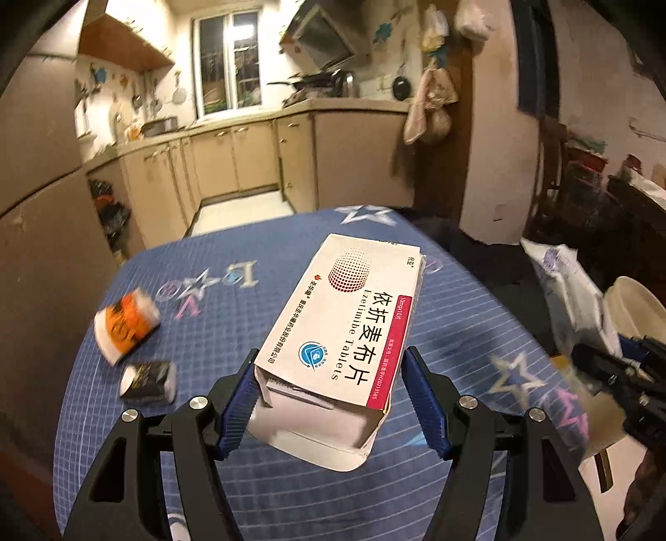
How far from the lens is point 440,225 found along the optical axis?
2.760 feet

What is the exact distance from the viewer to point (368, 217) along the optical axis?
1.632 feet

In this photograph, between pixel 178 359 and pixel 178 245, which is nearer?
pixel 178 359

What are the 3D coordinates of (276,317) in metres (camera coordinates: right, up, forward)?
(-0.063, -0.039, 0.282)

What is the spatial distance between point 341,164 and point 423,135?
0.372 meters

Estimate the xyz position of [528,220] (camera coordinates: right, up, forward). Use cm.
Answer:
(120.0, 37.9, 118.6)

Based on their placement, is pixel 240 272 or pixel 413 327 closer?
pixel 413 327

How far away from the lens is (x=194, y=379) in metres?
0.214

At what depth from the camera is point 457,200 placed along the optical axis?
982 mm

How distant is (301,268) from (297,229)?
126 millimetres

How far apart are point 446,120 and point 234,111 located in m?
2.389

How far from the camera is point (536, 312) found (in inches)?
26.73

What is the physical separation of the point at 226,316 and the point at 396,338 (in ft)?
0.762

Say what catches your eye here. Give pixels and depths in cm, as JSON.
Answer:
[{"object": "tablecloth", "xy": [233, 258], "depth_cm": 39.1}, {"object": "tablet box", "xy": [345, 320], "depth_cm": 12.1}]

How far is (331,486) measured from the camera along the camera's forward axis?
14.1 centimetres

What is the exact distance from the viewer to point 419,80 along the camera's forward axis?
874 millimetres

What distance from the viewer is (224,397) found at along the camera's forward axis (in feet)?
0.259

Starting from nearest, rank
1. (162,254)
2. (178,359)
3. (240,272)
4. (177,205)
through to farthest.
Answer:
(178,359) < (240,272) < (162,254) < (177,205)
